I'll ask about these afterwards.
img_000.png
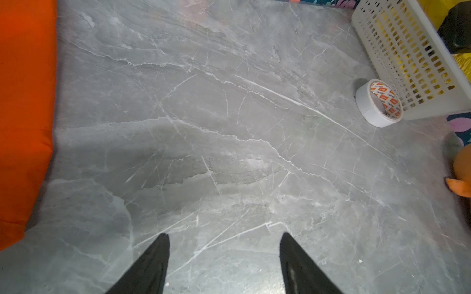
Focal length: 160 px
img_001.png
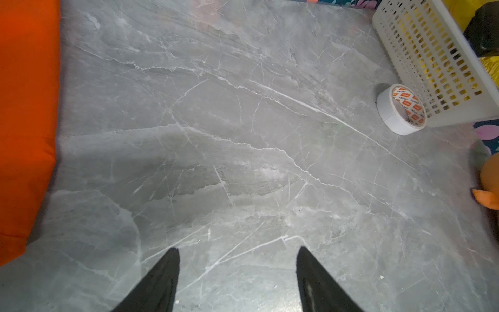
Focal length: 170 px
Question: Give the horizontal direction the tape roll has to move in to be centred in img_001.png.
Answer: left

